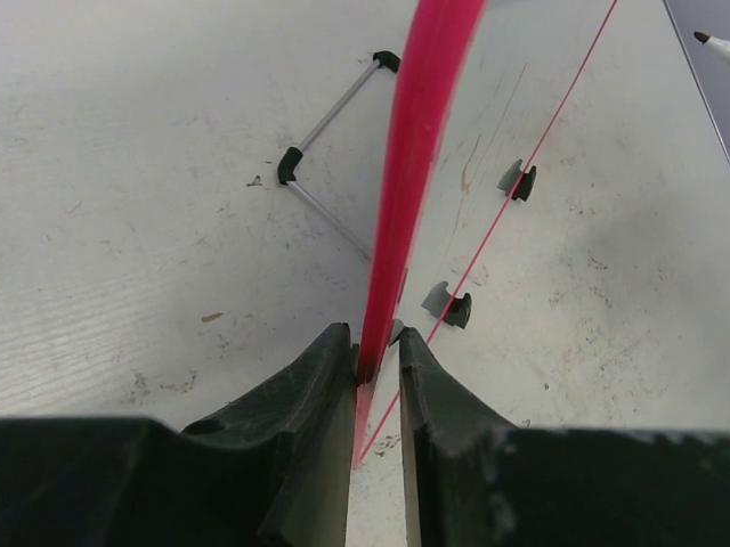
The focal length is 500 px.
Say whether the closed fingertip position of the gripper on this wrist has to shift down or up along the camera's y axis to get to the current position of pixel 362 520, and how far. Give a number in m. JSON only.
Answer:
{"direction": "down", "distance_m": 0.137}

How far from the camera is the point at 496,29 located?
0.47 meters

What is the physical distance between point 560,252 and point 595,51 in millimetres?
267

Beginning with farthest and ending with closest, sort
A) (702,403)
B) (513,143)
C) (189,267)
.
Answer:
1. (702,403)
2. (513,143)
3. (189,267)

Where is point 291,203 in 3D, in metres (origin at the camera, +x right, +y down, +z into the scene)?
(-0.048, -0.046, 0.331)

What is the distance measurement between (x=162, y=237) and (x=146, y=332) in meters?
0.06

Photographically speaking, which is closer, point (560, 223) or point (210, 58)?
point (210, 58)

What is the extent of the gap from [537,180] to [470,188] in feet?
0.28

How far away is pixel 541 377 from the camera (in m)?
0.40

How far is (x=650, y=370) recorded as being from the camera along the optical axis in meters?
0.47

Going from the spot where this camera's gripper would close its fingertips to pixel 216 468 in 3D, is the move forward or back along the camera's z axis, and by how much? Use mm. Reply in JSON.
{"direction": "back", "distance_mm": 105}

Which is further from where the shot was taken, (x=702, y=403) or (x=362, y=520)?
(x=702, y=403)

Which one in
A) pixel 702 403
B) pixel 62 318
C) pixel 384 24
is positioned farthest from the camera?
pixel 702 403

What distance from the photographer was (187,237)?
29.6cm

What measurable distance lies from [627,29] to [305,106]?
474 millimetres

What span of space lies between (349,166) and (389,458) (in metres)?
0.20

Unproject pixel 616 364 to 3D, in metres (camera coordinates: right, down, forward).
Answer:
(0.238, 0.086, 0.450)

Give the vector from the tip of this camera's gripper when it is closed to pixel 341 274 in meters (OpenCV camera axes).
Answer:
(-0.018, -0.018, 0.188)

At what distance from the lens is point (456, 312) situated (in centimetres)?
37.5

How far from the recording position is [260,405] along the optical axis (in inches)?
3.38

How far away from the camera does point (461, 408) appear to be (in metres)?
0.08

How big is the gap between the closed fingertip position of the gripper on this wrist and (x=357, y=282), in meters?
0.19

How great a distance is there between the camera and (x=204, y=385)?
0.28m

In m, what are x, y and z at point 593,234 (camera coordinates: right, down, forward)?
(0.226, -0.039, 0.475)

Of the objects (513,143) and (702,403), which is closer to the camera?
(513,143)

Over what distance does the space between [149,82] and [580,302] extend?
384mm

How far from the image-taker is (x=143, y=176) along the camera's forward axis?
292 millimetres
